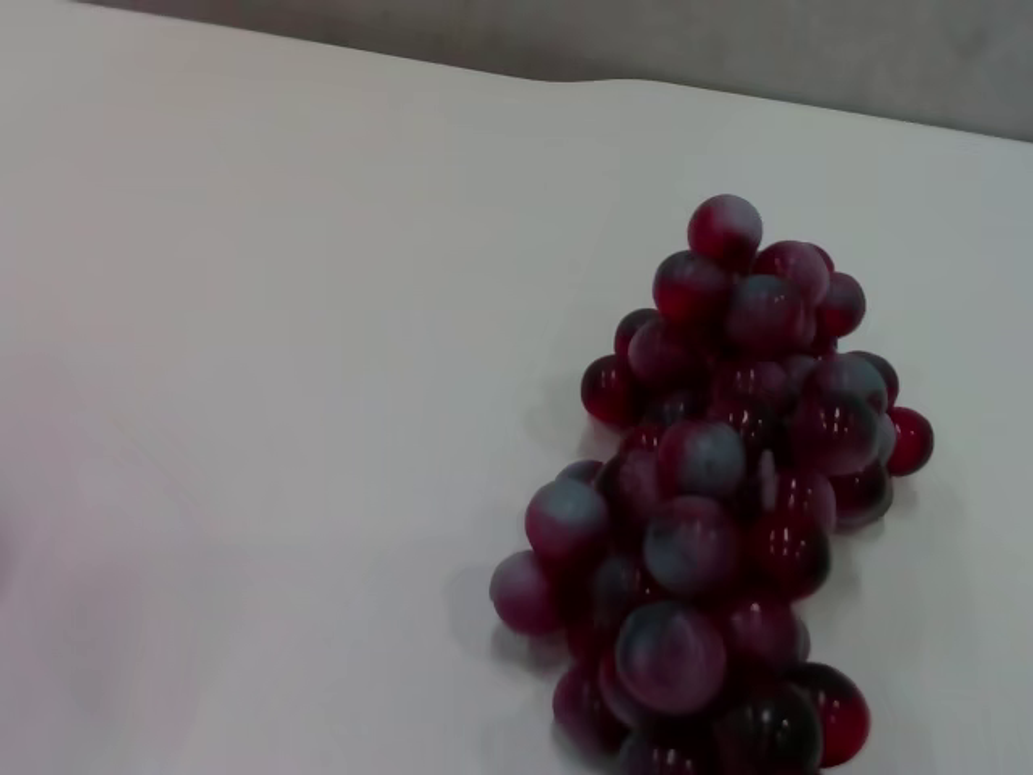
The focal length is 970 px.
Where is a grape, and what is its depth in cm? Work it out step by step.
Position in the image: (669, 653)
Edges: (670, 603), (670, 714)
Apparent span = 714 - 603 = 111 px
Actual span ≈ 2.1 cm
Depth = focal length × actual span / apparent span = 970 × 2.1 / 111 = 18.4 cm
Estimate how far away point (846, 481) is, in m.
0.251
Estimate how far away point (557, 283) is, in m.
0.362
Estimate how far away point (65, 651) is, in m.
0.225
